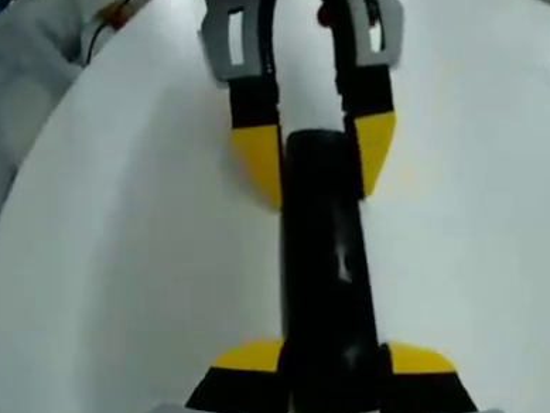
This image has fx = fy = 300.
Operator: Give me the range from the camera to the surface at (208, 74).
Robot: The surface at (208, 74) sits about 0.247 m away.
Operator: Is the surface at (496, 140) farther from the camera than the surface at (525, 367), or is it the other way around?
Robot: The surface at (496, 140) is the farther one.
Operator: How much further from the lens than the surface at (260, 139) is the surface at (243, 193)?
Robot: The surface at (243, 193) is farther by 0.037 m.
Operator: How much distance separates the camera from the surface at (491, 248)?
Robot: Estimated at 0.138 m.
Operator: Estimate the real-world distance between the surface at (74, 171) and the surface at (260, 139).
Robot: The distance is about 0.173 m.
Operator: For this image, determine the depth of the surface at (74, 171).
Robot: Roughly 0.206 m.
Operator: How far apart, point to point, are the surface at (491, 248) and the surface at (208, 74)?
Robot: Best guess: 0.258 m.
Operator: I want to know how far the surface at (496, 140) is from the surface at (243, 193).
Robot: Estimated: 0.190 m.
